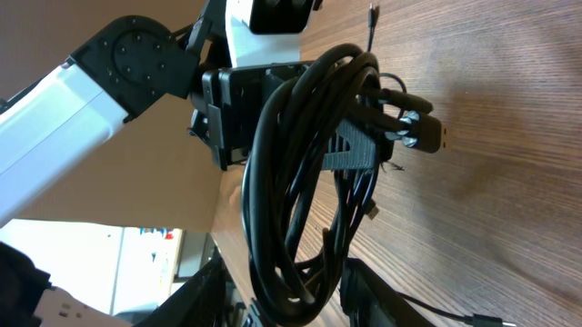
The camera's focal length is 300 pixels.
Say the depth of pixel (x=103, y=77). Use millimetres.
Roughly 207 mm from the viewpoint.
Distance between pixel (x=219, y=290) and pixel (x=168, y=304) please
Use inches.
Close to 0.9 in.
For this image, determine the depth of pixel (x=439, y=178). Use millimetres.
That's 271 mm.
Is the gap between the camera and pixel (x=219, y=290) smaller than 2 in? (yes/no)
No.
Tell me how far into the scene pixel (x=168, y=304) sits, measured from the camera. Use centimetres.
Estimated at 6.3 cm.
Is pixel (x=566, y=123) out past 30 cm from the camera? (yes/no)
No.
